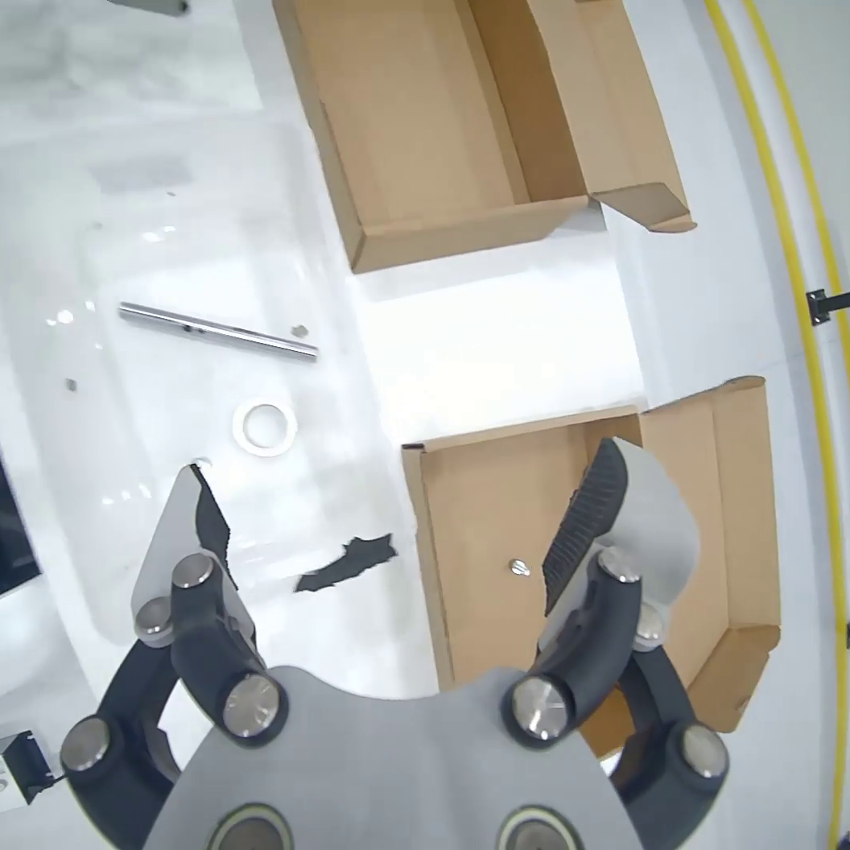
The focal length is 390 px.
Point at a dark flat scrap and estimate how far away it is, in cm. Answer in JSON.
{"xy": [347, 564], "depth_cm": 25.2}
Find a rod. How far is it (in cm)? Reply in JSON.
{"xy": [217, 330], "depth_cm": 31.1}
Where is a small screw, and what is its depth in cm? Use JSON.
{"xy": [519, 567], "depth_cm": 39.2}
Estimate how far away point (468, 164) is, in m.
0.390
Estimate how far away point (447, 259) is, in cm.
37.8
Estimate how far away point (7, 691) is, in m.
0.489
